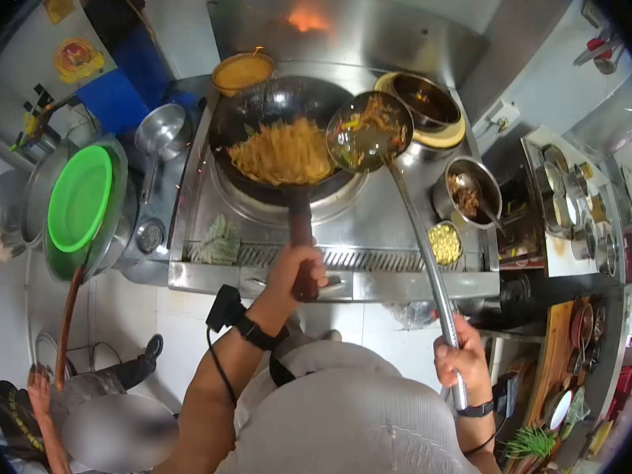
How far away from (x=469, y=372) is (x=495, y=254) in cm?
49.5

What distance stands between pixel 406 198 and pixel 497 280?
1.617ft

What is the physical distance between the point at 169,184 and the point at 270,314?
1.565ft

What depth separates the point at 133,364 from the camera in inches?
36.77

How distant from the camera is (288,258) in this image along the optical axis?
1.097ft

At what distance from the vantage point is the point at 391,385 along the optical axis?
9.14 inches

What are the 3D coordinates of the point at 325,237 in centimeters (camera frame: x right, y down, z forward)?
(2.3, 0.2, 56.8)

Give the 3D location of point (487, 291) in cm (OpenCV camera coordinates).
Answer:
(47.4, 14.6, 53.7)

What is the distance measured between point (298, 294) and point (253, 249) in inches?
10.53

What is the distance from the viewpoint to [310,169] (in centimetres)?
47.3

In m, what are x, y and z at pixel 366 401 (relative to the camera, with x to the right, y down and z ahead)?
(0.053, 0.168, 0.203)

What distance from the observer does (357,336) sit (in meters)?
1.204

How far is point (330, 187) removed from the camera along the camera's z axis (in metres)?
0.558

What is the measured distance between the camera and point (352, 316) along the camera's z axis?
1231 mm

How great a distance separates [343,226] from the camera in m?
0.577

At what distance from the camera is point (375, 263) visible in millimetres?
569
